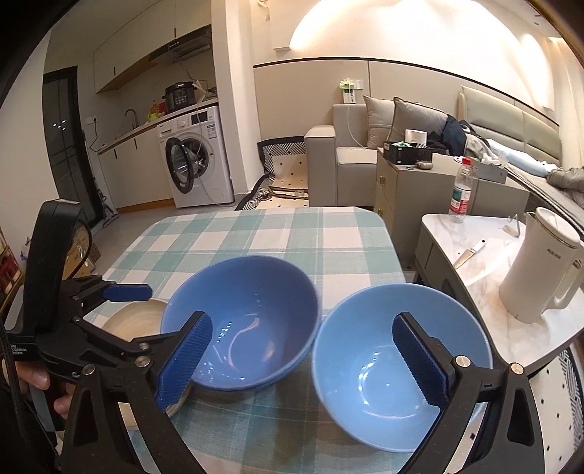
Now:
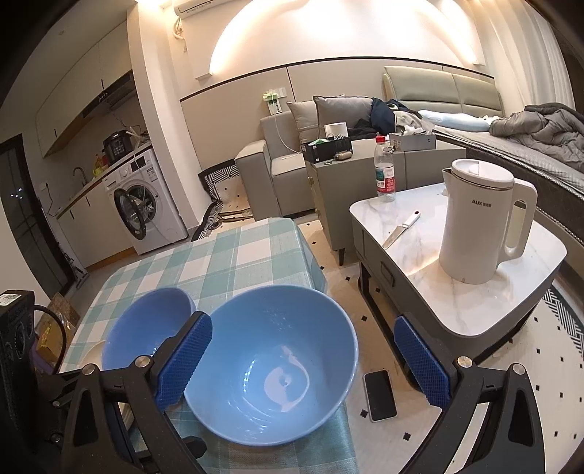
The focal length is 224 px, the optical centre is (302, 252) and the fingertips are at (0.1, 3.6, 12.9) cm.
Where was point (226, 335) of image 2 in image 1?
[354, 322]
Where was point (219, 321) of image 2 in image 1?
[354, 307]
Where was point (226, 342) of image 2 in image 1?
[351, 329]
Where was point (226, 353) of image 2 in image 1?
[348, 339]
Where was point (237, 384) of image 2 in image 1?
[355, 375]
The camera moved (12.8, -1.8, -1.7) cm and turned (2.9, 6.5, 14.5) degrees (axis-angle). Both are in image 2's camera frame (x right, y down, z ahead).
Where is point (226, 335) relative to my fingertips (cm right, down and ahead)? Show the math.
Same point in image 1: (354, 322)
Lens distortion: too large to triangulate
Estimated depth ≈ 22.9 cm
Right of the camera ≈ -8.6 cm
Down from the camera ≈ 9.3 cm
Offset = (right, down, depth) - fingertips = (-8.6, 9.3, 22.9) - (0.1, 3.6, 12.9) = (-8.7, 5.7, 10.0) cm
Would the fingertips close on that exact spot? no
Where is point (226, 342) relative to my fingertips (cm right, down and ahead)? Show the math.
Same point in image 1: (351, 329)
Lens distortion: too large to triangulate
Estimated depth ≈ 22.6 cm
Right of the camera ≈ -8.5 cm
Down from the camera ≈ 10.1 cm
Offset = (right, down, depth) - fingertips = (-8.5, 10.1, 22.6) - (0.1, 3.6, 12.9) = (-8.6, 6.5, 9.7) cm
Would the fingertips close on that exact spot? no
